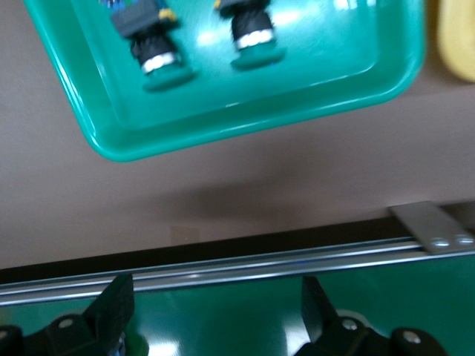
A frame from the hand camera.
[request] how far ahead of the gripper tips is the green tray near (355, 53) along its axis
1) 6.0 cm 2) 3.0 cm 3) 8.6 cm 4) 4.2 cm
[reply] 1
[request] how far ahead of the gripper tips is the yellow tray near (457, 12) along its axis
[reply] 2.3 cm
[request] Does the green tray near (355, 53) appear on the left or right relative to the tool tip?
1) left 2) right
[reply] 2
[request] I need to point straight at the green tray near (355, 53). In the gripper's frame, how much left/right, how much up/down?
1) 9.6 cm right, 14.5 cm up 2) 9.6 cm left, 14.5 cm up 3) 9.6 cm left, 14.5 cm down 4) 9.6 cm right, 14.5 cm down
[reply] 1
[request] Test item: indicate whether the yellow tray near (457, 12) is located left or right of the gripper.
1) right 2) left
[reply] 1
